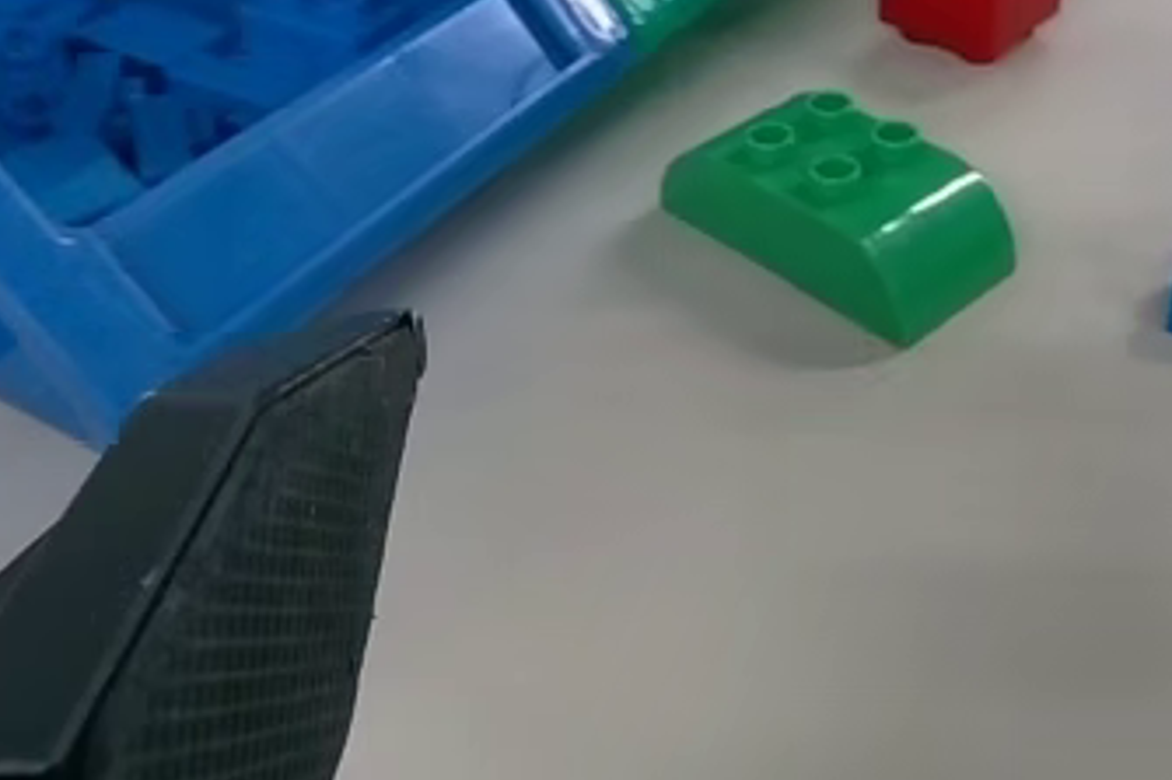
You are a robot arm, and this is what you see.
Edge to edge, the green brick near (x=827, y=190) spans 4 cm.
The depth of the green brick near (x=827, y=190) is 24 cm.
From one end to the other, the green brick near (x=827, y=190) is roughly 5 cm.
